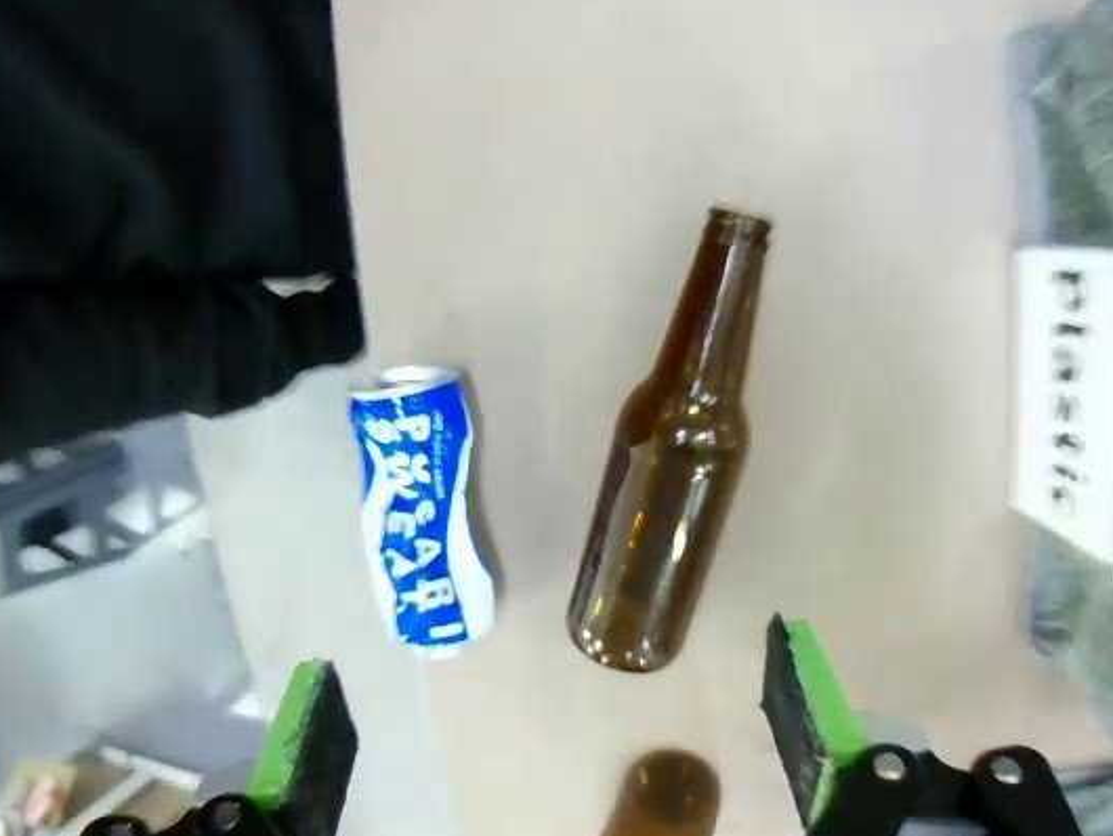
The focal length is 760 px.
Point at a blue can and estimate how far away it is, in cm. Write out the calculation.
Location: (414, 507)
Endpoints: (405, 365), (445, 656)
Size in pixels = sqrt((445 - 405)**2 + (656 - 365)**2) = 294 px
Real size ~ 13.9 cm
Distance = focal length * real size / size in pixels = 760 * 13.9 / 294 = 35.9 cm
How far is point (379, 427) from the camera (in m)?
0.33
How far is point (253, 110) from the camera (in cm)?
34.3
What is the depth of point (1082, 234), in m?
0.22
